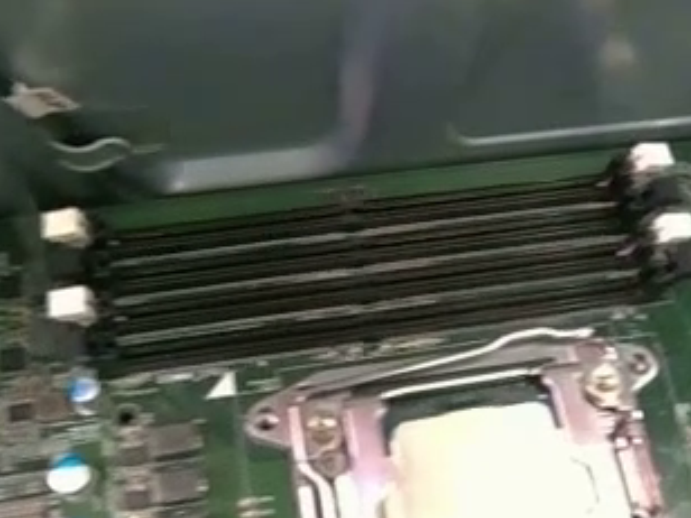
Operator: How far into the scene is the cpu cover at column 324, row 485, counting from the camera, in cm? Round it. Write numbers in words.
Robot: Twenty centimetres.
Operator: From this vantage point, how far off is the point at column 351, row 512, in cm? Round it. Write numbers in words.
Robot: Twenty centimetres.
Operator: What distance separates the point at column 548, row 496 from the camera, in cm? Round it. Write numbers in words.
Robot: Twenty centimetres.
